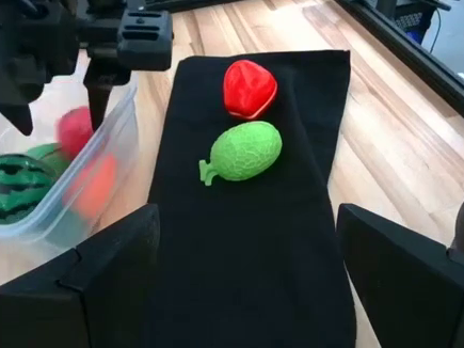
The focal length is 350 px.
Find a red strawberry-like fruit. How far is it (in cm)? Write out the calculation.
Pixel: (251, 87)
Opposite edges: (234, 116), (259, 66)
Span in pixels = √((259 - 234)² + (116 - 66)²) = 56 px
Actual span ≈ 5.7 cm
Distance from the camera = focal length · actual span / span in pixels = 350 · 5.7 / 56 = 35.6 cm
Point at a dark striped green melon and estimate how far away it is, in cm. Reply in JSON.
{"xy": [9, 184], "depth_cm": 24.6}
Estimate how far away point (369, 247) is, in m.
0.09
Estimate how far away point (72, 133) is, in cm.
28.6
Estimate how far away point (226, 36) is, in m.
0.51
